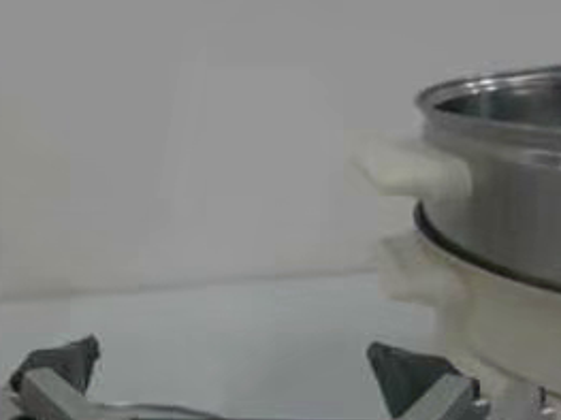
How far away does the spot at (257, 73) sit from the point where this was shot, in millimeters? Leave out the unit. 687
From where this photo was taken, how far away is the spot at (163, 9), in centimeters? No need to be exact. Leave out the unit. 66
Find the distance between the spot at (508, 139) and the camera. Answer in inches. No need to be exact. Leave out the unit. 13
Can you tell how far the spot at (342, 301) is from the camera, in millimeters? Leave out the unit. 675
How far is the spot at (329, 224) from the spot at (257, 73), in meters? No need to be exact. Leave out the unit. 0.17
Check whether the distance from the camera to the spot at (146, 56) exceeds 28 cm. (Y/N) Y.
